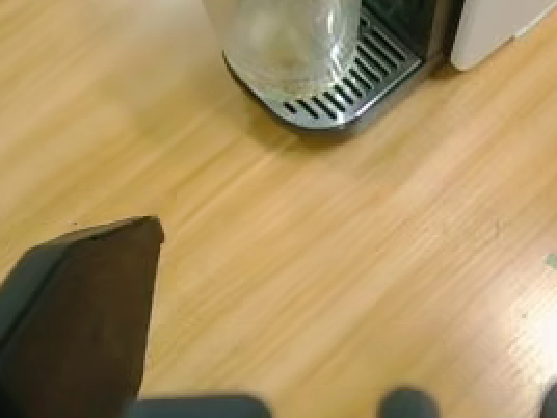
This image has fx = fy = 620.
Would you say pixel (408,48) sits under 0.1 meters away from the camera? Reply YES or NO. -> NO
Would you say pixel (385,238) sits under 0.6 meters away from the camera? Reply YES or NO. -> YES
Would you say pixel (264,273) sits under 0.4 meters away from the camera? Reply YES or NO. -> YES
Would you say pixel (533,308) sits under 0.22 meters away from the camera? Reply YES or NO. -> NO
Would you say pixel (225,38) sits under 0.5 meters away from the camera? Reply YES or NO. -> YES
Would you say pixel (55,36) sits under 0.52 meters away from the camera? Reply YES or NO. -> YES
